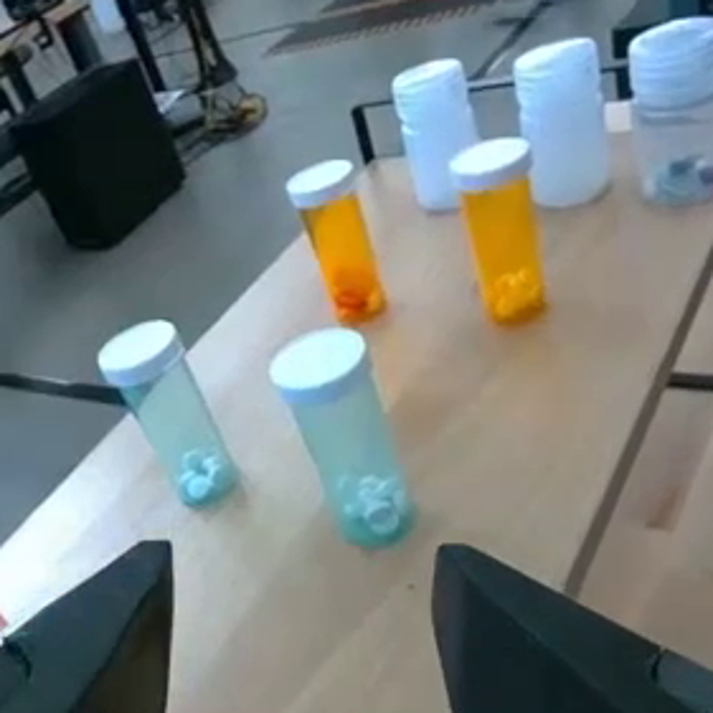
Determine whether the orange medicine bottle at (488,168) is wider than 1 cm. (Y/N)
Y

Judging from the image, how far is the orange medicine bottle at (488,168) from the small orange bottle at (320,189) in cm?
6.4

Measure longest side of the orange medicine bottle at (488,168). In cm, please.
6.3

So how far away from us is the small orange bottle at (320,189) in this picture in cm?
30.5

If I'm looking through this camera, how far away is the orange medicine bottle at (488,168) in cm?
26.7

